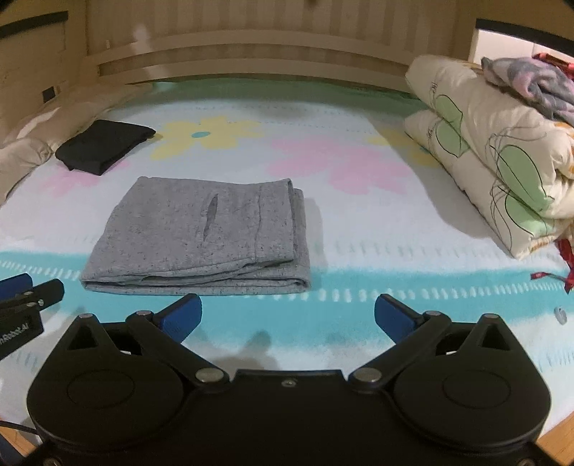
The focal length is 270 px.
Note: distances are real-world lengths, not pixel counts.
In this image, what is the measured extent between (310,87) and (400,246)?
876 millimetres

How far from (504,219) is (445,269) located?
195 mm

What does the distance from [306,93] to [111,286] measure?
92.9 centimetres

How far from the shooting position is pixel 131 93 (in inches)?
31.72

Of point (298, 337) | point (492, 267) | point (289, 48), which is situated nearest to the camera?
point (298, 337)

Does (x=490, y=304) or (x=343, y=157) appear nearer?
(x=490, y=304)

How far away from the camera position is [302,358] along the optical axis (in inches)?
9.15

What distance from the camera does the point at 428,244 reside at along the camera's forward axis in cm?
36.8

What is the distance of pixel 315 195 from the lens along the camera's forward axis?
431 mm

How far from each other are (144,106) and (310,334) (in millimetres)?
954

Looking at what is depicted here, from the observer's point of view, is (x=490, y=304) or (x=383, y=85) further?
(x=383, y=85)

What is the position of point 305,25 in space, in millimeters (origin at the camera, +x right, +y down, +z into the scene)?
(55, -863, 805)

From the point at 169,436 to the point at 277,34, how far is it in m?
1.166

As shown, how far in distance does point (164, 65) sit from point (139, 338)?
1.222 metres

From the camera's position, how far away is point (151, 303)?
257mm

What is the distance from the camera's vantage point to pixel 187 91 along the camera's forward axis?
862 millimetres

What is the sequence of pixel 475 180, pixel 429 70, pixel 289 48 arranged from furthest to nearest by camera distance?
pixel 289 48 > pixel 429 70 > pixel 475 180

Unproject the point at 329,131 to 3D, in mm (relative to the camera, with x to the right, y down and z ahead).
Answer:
(98, -293, 659)

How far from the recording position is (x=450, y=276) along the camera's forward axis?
0.324m

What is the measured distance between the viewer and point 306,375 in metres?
0.060

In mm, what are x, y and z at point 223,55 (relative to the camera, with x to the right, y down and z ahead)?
(-282, -767, 873)

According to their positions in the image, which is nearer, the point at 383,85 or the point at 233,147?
the point at 233,147

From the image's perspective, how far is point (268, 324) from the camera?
0.256 m
